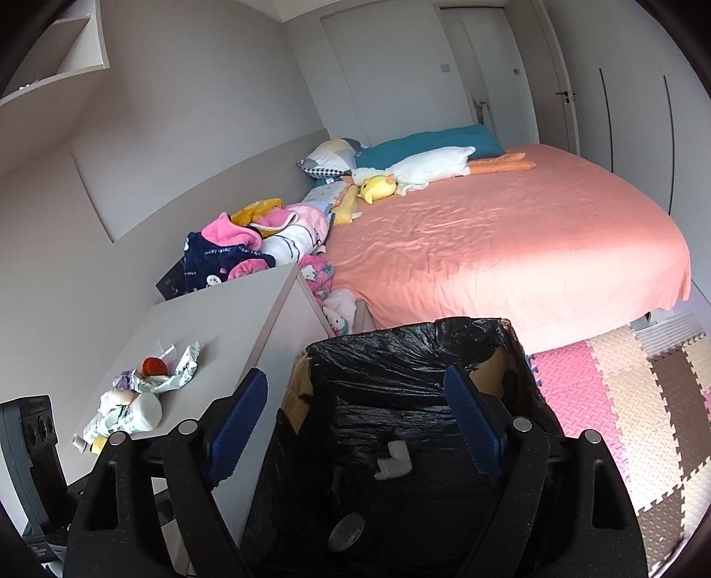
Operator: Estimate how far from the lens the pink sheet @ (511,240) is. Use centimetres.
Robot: 78.8 cm
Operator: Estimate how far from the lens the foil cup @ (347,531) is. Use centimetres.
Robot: 31.4 cm
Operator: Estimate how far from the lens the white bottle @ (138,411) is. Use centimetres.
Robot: 22.9 cm
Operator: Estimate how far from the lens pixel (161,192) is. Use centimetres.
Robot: 67.0 cm
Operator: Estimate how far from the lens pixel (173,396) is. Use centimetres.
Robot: 29.8 cm
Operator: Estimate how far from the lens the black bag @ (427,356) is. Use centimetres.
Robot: 38.7 cm
